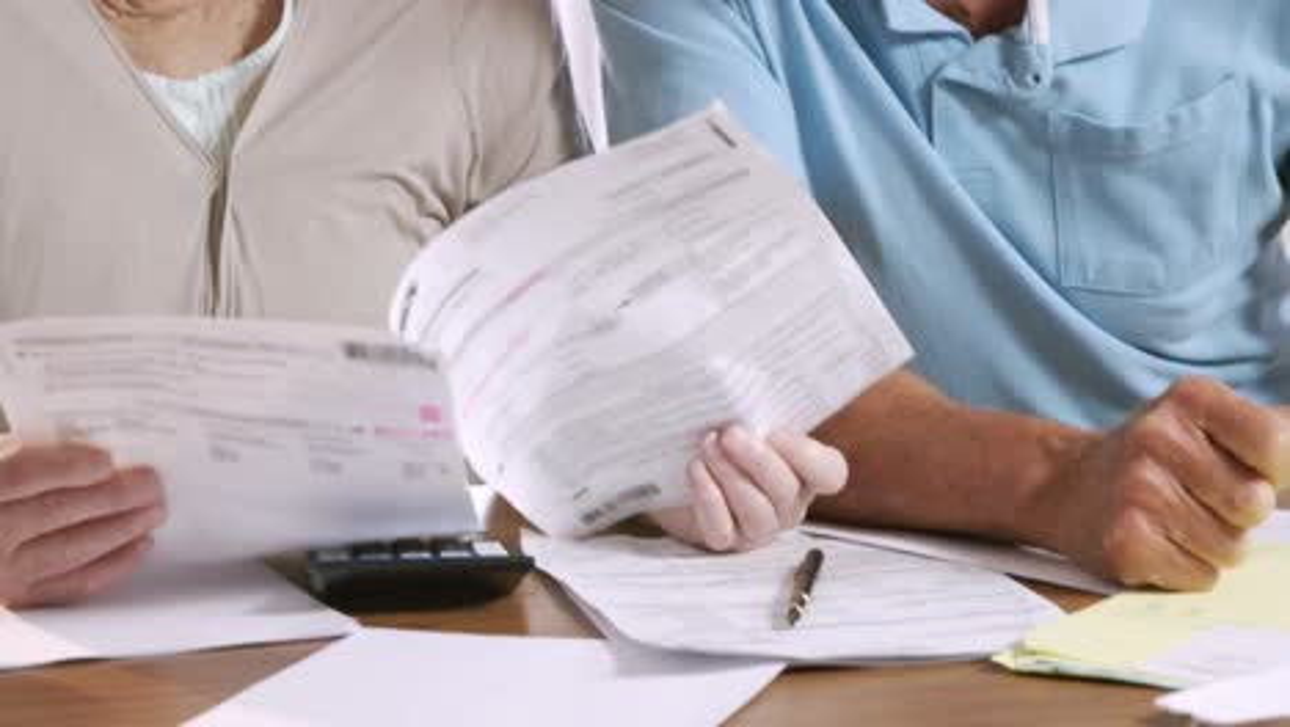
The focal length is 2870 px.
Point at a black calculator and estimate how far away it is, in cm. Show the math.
Location: (414, 574)
Edge pixels: (310, 576), (530, 568)
Apparent size = sqrt((530 - 310)**2 + (576 - 568)**2) = 220 px
Actual size ~ 11.4 cm
Depth = focal length * actual size / apparent size = 2870 * 11.4 / 220 = 148.7 cm
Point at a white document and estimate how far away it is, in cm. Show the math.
Location: (756, 601)
Edge pixels: (525, 546), (1059, 612)
Apparent size = sqrt((1059 - 525)**2 + (612 - 546)**2) = 538 px
Actual size ~ 27.7 cm
Depth = focal length * actual size / apparent size = 2870 * 27.7 / 538 = 147.8 cm
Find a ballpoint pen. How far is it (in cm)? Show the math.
Location: (803, 585)
Edge pixels: (789, 626), (817, 549)
Apparent size = sqrt((817 - 789)**2 + (626 - 549)**2) = 82 px
Actual size ~ 4.3 cm
Depth = focal length * actual size / apparent size = 2870 * 4.3 / 82 = 150.5 cm
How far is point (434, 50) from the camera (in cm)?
197.0
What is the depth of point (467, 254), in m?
1.50
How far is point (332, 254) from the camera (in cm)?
194.5
